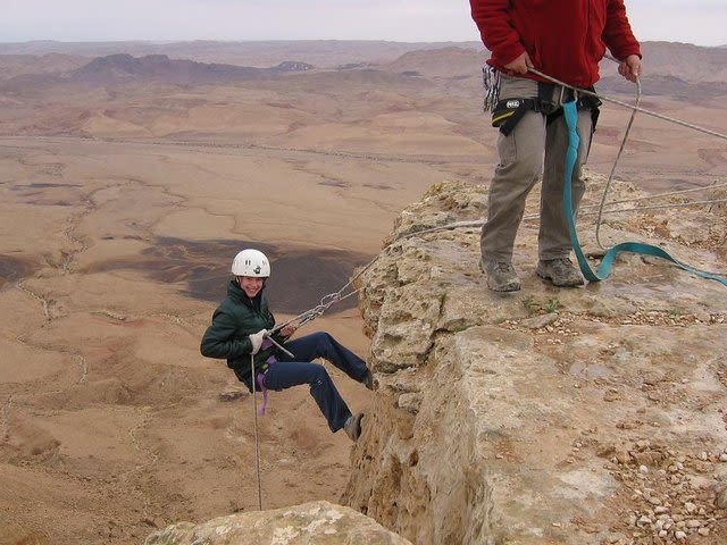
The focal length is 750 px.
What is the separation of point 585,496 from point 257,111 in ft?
134

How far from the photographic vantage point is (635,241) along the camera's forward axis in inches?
199

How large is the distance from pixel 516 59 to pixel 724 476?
196 cm

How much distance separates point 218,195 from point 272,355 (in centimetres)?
1807

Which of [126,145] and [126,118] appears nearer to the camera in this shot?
[126,145]

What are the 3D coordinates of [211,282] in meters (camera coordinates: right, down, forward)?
(-2.88, 0.18, 14.12)

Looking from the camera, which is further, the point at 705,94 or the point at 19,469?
the point at 705,94

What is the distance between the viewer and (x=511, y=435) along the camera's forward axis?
9.03ft

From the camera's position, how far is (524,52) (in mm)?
3441

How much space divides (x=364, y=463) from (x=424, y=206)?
96.9 inches

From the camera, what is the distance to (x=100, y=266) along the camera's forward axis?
49.8ft

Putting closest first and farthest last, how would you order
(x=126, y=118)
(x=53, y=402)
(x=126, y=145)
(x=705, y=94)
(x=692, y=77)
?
1. (x=53, y=402)
2. (x=126, y=145)
3. (x=126, y=118)
4. (x=705, y=94)
5. (x=692, y=77)

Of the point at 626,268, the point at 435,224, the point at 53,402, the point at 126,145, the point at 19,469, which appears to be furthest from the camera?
the point at 126,145

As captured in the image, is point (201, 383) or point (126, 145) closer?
point (201, 383)

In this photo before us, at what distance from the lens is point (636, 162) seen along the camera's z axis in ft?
97.7

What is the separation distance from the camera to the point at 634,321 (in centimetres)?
379

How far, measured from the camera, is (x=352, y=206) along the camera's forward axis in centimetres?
2134

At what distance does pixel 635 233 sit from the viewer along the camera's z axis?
5417 millimetres

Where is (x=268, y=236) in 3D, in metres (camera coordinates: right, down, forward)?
(-2.18, -0.82, 17.12)

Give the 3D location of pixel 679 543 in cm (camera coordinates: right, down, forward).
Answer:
(95, 81, 225)

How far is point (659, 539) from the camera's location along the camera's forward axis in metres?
2.27

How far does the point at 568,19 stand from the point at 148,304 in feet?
34.9

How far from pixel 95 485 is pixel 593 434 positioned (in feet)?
17.7
